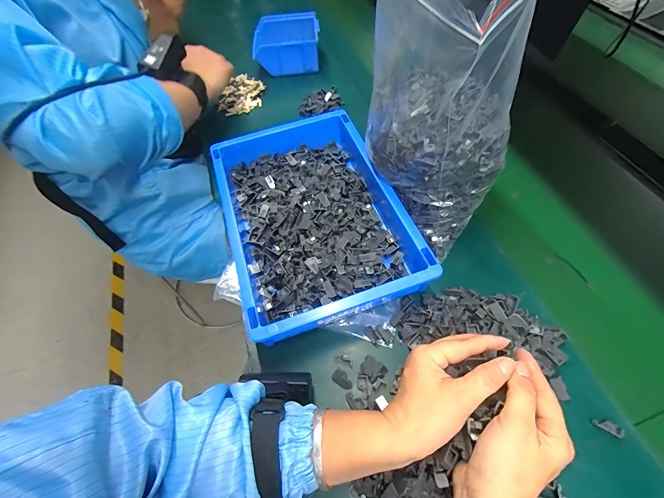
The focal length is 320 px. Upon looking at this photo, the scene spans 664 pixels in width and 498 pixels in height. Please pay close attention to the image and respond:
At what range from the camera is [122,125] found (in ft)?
1.206

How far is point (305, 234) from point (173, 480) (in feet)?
0.907

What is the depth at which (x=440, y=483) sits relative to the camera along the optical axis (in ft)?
0.839

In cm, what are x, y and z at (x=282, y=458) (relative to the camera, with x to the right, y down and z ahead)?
(-3.7, 15.5, 24.0)

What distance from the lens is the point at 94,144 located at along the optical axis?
0.344 meters

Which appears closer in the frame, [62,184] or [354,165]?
[354,165]

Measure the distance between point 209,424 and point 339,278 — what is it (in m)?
0.197

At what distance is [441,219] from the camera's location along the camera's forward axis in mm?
402

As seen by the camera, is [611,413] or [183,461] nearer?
[183,461]

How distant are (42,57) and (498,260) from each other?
0.567 meters

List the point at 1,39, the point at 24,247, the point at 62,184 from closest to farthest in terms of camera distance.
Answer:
the point at 1,39, the point at 62,184, the point at 24,247

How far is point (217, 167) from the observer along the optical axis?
0.455 m

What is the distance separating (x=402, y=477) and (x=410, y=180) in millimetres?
292

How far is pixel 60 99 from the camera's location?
0.340 metres

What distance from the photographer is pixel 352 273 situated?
1.277 ft

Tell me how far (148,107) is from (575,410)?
56.7cm

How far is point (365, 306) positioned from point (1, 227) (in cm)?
176.3

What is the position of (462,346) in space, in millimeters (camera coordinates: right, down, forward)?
(112, 84, 280)

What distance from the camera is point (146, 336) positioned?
1.148 m

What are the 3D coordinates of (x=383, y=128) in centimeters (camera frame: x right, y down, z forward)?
(5.7, -13.2, 35.6)

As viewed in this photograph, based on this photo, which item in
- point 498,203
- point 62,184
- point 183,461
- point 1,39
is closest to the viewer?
point 183,461

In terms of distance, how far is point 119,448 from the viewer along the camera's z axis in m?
0.218

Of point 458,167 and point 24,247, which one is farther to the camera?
point 24,247
